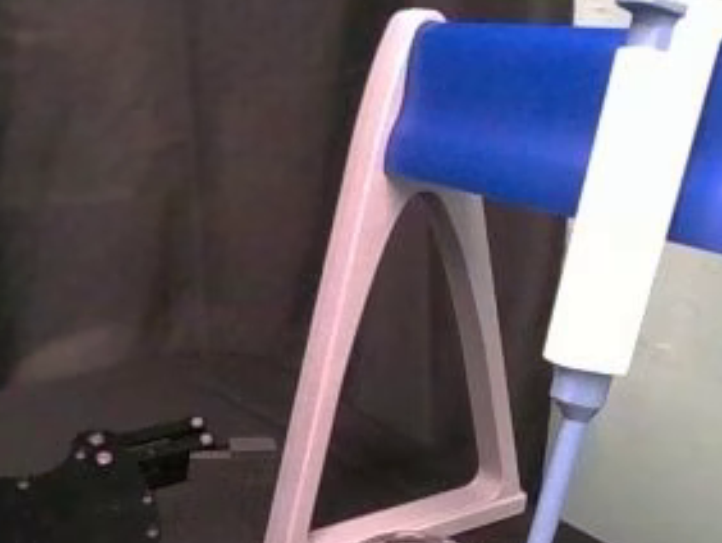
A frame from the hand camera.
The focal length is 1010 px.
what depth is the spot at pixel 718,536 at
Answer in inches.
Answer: 33.6 in.
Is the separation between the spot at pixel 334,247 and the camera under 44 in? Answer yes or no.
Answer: Yes.
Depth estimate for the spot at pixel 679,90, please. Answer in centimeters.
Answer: 32.1 cm.
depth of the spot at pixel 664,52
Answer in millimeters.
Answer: 323 mm.
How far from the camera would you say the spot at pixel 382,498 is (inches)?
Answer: 23.9 in.
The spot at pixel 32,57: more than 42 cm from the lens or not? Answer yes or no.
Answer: Yes.
